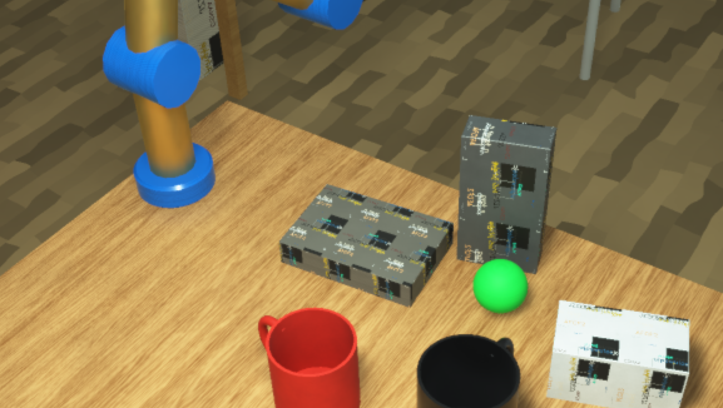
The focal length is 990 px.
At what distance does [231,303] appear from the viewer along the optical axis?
110.9cm

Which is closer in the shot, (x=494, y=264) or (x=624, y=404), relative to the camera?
(x=624, y=404)

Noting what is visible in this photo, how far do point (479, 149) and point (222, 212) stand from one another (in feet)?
1.173

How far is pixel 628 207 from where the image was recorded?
2.371 meters

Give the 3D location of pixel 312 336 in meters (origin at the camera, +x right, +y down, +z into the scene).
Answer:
(-0.049, 0.134, 0.998)

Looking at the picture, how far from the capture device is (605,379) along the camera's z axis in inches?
37.76

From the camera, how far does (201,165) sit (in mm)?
1244

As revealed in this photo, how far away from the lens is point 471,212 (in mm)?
1095

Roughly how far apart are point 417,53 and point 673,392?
2063 mm

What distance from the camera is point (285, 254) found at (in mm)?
1143

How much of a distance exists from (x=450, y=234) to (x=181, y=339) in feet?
1.080

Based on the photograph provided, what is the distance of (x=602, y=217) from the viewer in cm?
234.8

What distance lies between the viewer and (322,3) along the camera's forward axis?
1.233 metres

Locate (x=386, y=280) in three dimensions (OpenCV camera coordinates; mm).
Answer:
(27, 84, 1085)

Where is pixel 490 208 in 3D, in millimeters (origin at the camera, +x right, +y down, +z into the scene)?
(139, 5, 1084)

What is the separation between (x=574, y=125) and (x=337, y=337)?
176.0 centimetres

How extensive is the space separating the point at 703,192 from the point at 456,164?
0.585 meters

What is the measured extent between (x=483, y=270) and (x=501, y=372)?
0.162 metres

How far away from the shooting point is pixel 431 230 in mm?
1138
